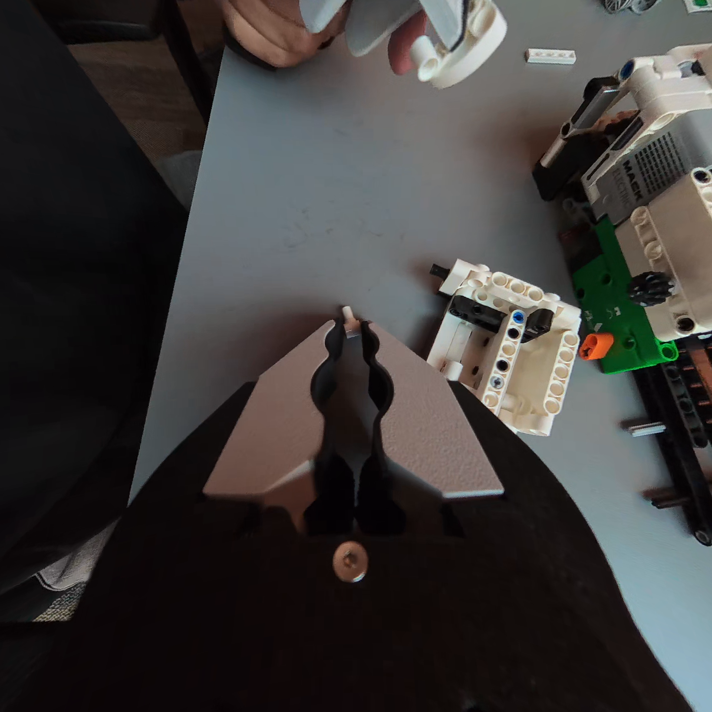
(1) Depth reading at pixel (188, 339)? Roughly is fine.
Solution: ~15 cm
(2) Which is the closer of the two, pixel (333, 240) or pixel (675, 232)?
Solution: pixel (675, 232)
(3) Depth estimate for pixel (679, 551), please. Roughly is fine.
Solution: ~13 cm
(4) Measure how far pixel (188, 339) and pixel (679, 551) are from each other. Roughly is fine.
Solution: ~25 cm
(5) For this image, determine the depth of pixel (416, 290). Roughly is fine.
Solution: ~16 cm
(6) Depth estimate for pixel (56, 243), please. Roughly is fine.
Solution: ~17 cm
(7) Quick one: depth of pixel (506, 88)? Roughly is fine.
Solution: ~20 cm
